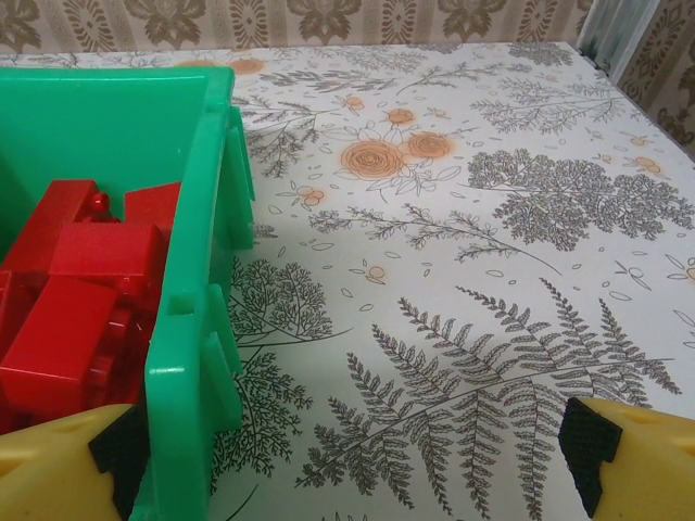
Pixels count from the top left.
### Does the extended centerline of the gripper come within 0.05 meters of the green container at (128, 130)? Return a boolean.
false

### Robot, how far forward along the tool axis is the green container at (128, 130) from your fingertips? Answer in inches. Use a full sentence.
The forward offset of the green container at (128, 130) from the gripper's fingertips along the tool axis is 4.7 inches.

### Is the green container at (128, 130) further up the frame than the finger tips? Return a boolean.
True.

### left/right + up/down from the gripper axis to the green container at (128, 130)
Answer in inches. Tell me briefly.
You'd move 3.8 inches to the left and 1.8 inches up.

